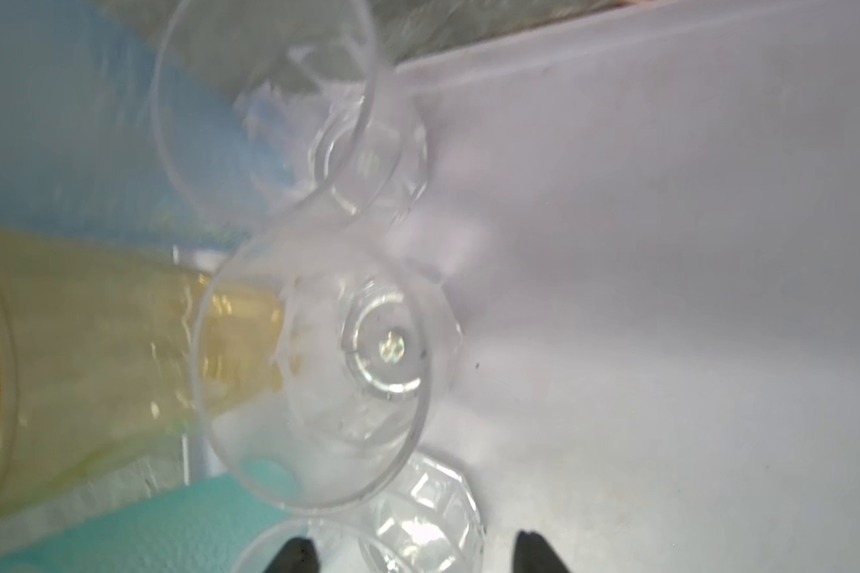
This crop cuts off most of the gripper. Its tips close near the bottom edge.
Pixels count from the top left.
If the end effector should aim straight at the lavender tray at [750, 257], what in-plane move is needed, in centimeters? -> Approximately 13.5 centimetres to the right and 2.7 centimetres up.
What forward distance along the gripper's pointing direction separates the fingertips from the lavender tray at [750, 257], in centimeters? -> Roughly 9.9 centimetres.
